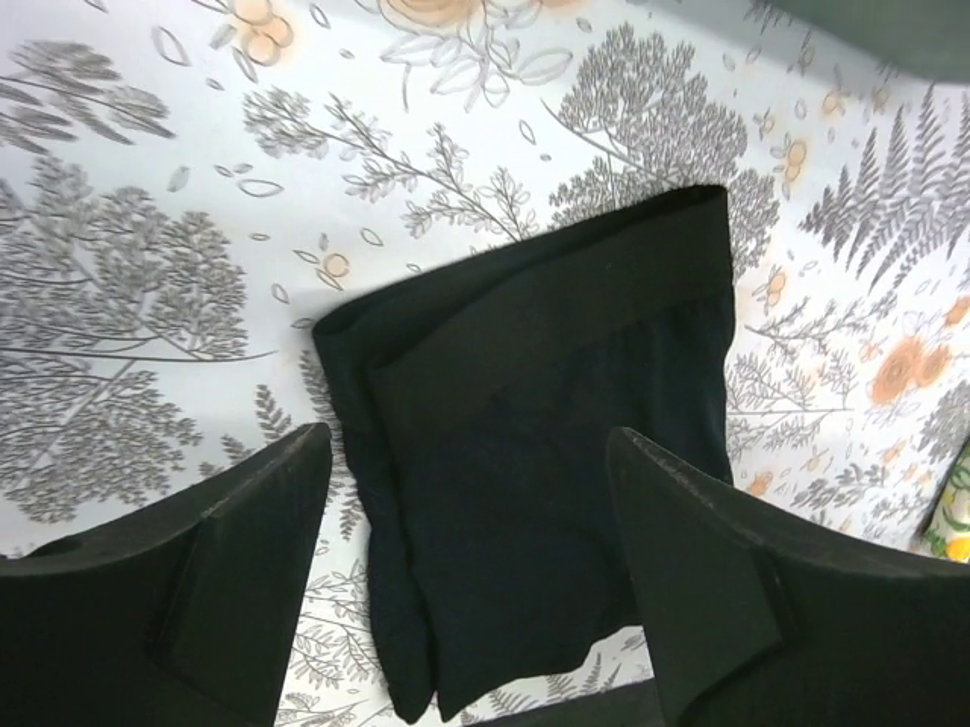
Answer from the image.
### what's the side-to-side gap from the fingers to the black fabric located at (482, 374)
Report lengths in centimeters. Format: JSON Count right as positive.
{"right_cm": 0.4}

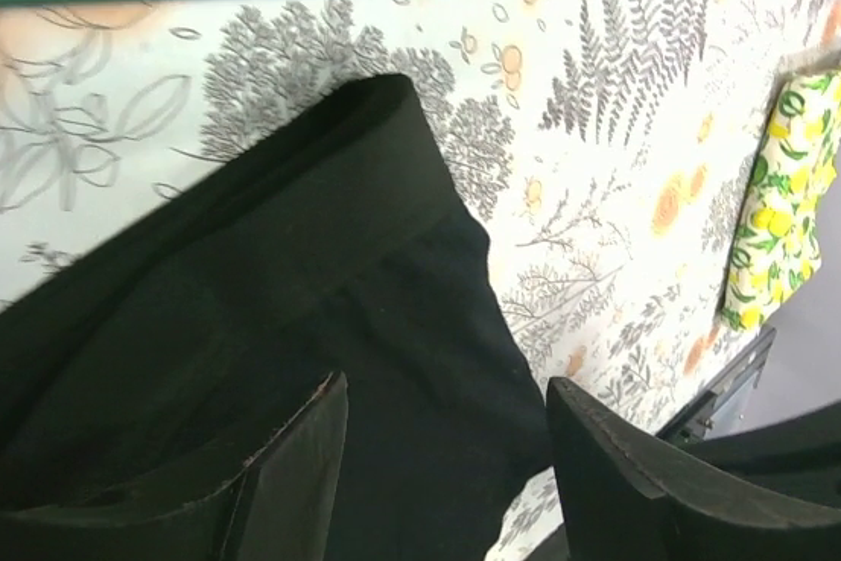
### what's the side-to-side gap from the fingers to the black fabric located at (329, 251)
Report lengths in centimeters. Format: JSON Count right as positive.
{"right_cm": -3.3}

